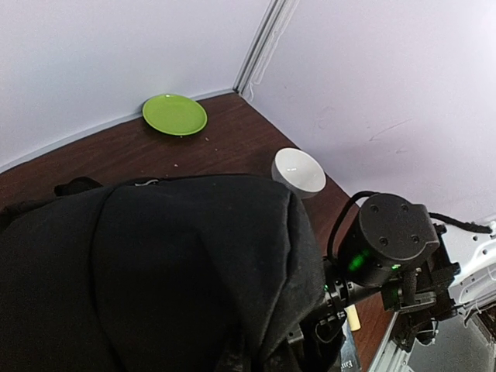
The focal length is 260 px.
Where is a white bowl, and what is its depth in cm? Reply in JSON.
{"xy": [295, 168], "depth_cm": 56.2}
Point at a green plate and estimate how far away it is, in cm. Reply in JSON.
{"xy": [173, 114], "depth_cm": 56.8}
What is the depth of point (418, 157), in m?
0.550
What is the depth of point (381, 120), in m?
0.575
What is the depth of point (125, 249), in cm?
11.0
